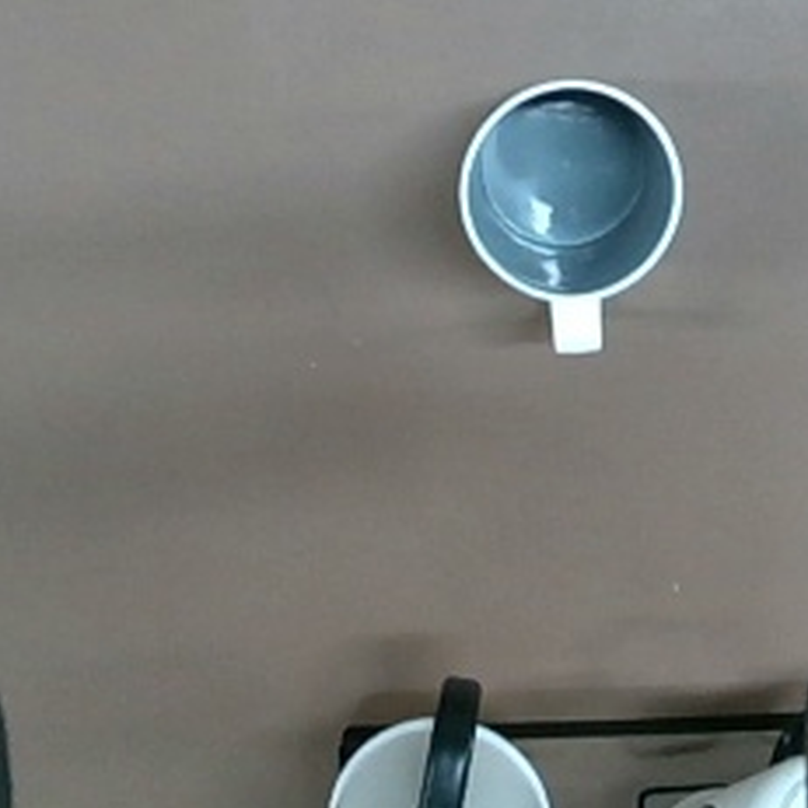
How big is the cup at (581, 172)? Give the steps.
True size ≈ 9.3 cm
Endpoints: (507, 286), (631, 99)
Size in pixels = √((631 − 507)² + (286 − 99)²) = 224 px
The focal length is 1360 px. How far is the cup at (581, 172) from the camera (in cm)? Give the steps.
Distance = focal length × true size ÷ size in pixels = 1360 × 9.3 ÷ 224 = 56.5 cm
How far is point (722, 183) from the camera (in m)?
0.594
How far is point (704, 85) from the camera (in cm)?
58.7
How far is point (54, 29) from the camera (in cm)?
59.2
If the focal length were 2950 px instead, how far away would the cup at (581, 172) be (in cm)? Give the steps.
Distance = focal length × true size ÷ size in pixels = 2950 × 9.3 ÷ 224 = 122.5 cm
